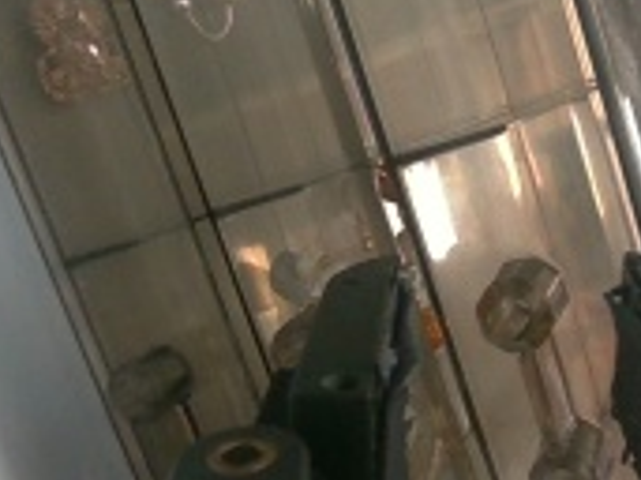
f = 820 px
**Question:** So how far away from us is the surface at (451,283) in this picture?
**Answer:** I'd estimate 0.110 m.

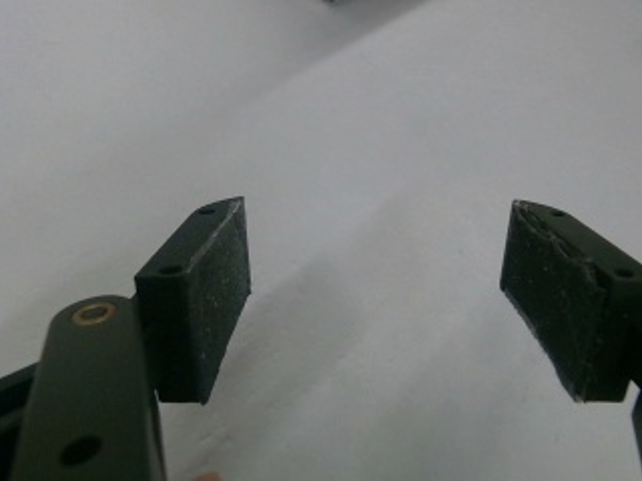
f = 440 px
**Question:** So how far away from us is the surface at (3,257) in this picture?
**Answer:** I'd estimate 0.134 m.

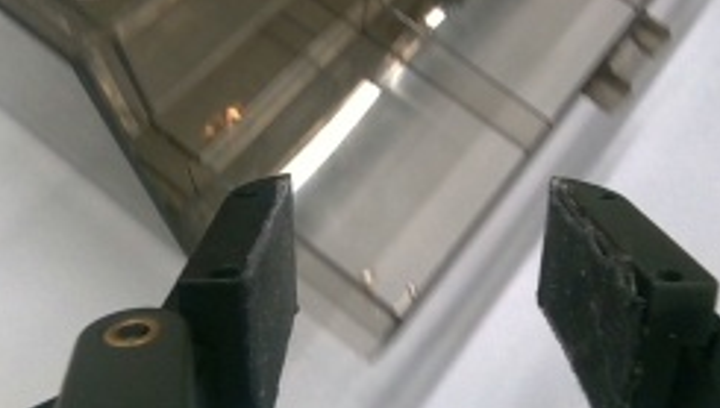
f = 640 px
**Question:** So how far away from us is the surface at (577,115) in this picture?
**Answer:** I'd estimate 0.238 m.

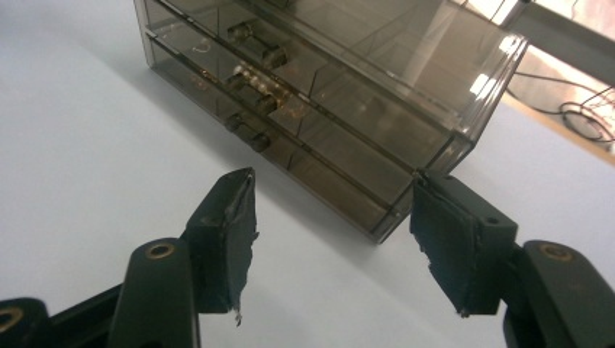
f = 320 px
**Question:** So how far away from us is the surface at (341,195) in this picture?
**Answer:** I'd estimate 0.205 m.

